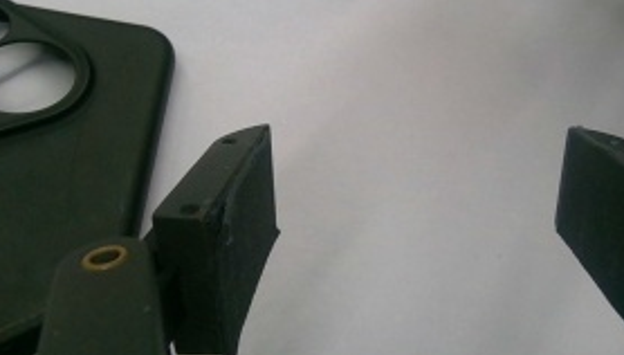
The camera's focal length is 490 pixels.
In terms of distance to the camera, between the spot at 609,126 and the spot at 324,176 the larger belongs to the spot at 609,126.
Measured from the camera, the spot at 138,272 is 69 millimetres away.
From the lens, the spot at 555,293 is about 180 millimetres away.
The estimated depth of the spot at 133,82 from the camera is 174 millimetres.
